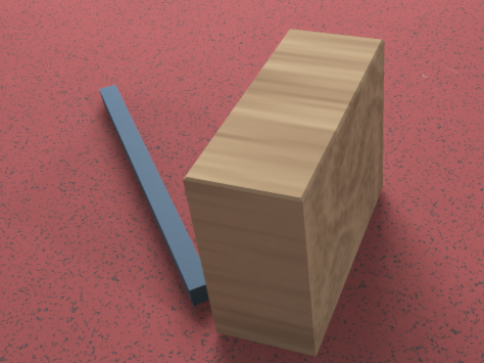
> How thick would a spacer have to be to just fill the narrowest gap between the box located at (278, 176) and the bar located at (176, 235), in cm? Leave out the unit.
0.7
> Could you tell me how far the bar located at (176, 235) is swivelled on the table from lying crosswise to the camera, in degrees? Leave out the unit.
69
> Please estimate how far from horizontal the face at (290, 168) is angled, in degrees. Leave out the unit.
0
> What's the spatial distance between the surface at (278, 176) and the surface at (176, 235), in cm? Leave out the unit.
8.8
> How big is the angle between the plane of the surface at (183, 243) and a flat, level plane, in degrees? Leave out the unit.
0
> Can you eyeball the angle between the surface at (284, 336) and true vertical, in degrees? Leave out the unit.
0
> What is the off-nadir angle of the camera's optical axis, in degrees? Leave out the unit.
50
